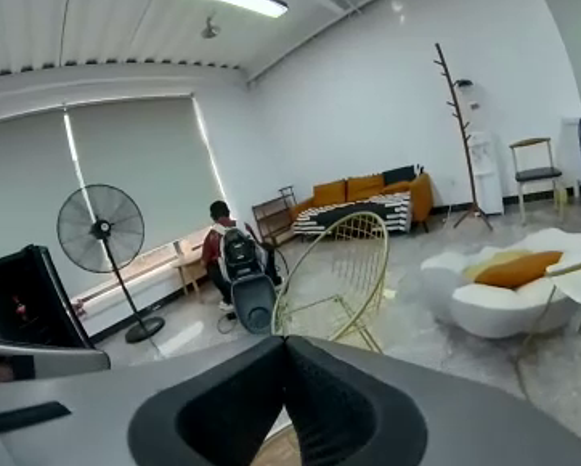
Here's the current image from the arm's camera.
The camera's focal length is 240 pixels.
How do the spot at <186, 82> and the spot at <211, 325> compare, which is closer to the camera? the spot at <211, 325>
Please report the distance between the lens and the spot at <333, 15>. approximately 7.6 ft
Could you estimate how far the spot at <325, 253> is from the camera? approximately 8.9 ft
If I'm looking through this camera, how far away is the spot at <175, 71>? approximately 8.7 ft
How far back from the lens is the spot at <323, 0>? approximately 6.4 ft
How far is the spot at <211, 325> located from the spot at <325, 253>? approximately 4.7 ft
What's the distance from my viewpoint to the spot at <217, 60>? approximately 9.8 ft
